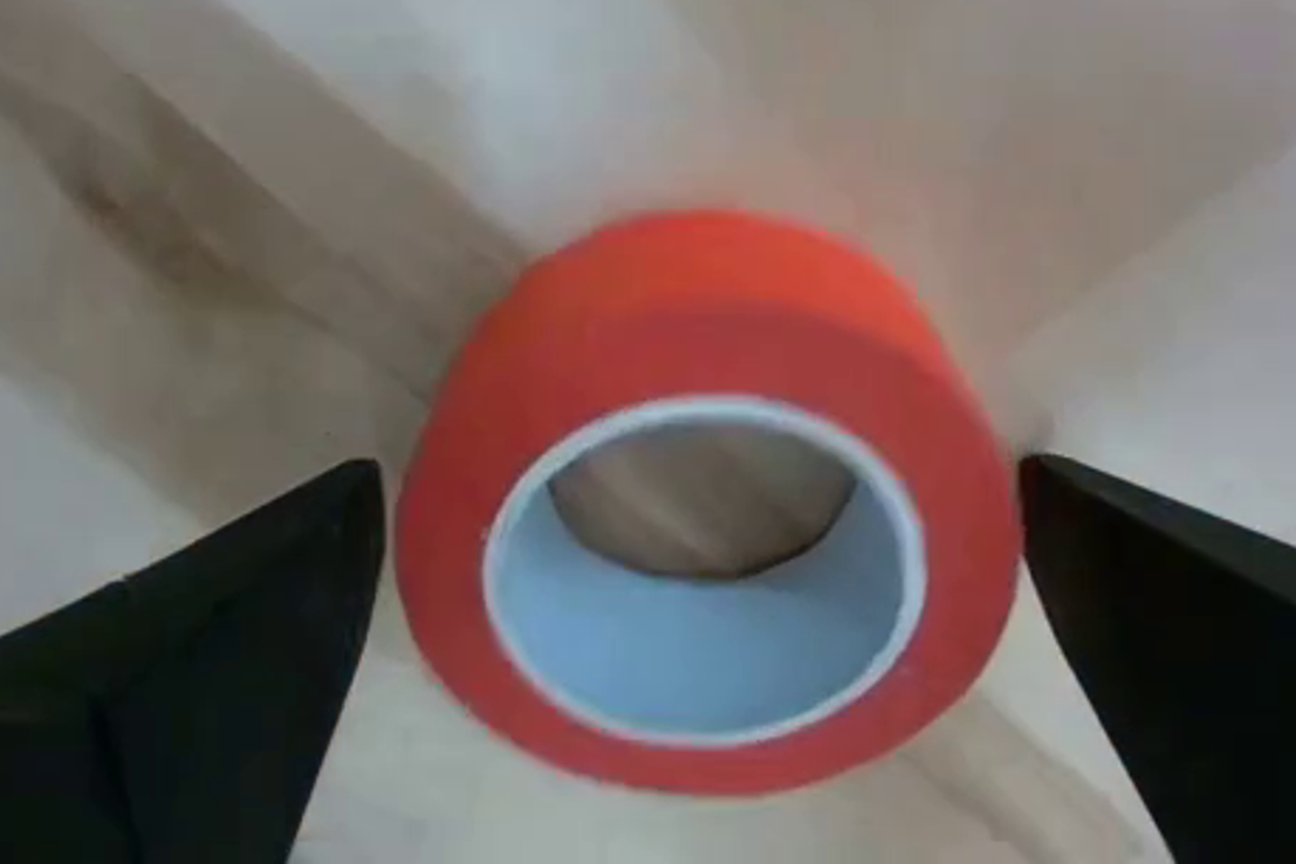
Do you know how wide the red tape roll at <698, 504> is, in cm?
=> 6.2 cm
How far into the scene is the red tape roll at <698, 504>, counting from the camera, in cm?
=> 11.9 cm
